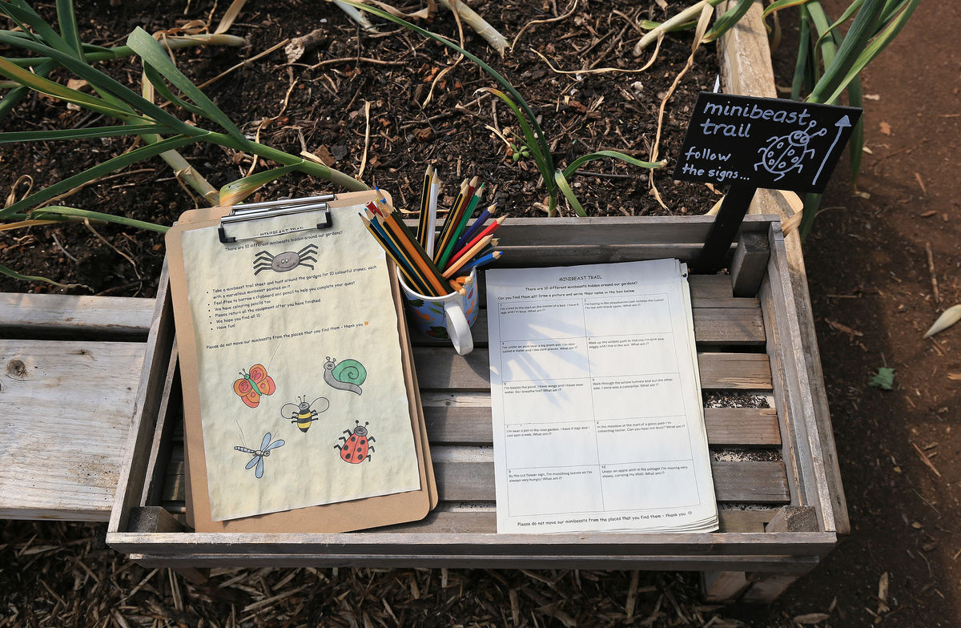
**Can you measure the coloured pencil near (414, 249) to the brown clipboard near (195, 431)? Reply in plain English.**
The distance of the coloured pencil near (414, 249) from the brown clipboard near (195, 431) is about 28.1 centimeters.

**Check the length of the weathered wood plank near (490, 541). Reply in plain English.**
Measured along its longest side, the weathered wood plank near (490, 541) is about 64.4 centimeters.

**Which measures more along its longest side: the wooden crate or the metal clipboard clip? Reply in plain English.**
Between the wooden crate and the metal clipboard clip, the one that would be longer end to end is the wooden crate.

